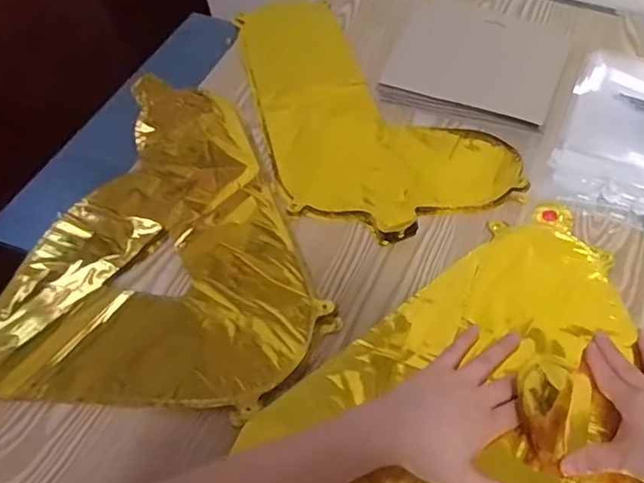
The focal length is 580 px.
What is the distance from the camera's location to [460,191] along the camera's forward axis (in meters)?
0.58

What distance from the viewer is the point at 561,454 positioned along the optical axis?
0.41m

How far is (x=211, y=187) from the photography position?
2.009 ft

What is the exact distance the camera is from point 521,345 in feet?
1.57

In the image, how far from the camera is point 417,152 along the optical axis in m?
0.62

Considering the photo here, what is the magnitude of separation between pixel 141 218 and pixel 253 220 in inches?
4.10

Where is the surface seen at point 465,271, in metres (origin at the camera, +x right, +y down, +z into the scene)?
(0.136, 0.029, 0.524)

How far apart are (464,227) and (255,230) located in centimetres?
20.4

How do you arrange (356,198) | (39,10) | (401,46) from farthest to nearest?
(39,10), (401,46), (356,198)

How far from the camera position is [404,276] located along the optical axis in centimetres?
53.4

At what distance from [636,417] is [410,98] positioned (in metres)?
0.43

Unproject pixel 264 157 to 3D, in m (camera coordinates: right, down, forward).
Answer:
(-0.055, -0.089, 0.634)

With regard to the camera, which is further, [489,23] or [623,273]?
[489,23]

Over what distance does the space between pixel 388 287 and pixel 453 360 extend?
0.10 m

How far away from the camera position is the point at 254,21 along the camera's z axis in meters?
0.77

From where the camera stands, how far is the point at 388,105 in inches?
26.25

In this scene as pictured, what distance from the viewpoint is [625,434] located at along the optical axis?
0.39 m

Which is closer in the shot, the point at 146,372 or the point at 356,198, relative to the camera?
the point at 146,372

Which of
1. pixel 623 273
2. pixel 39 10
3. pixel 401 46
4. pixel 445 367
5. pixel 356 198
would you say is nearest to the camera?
pixel 445 367

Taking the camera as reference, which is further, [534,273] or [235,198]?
[235,198]

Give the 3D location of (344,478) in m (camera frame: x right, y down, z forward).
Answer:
(0.017, 0.167, 0.403)

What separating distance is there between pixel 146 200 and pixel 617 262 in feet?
1.52

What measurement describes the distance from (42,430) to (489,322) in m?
0.37
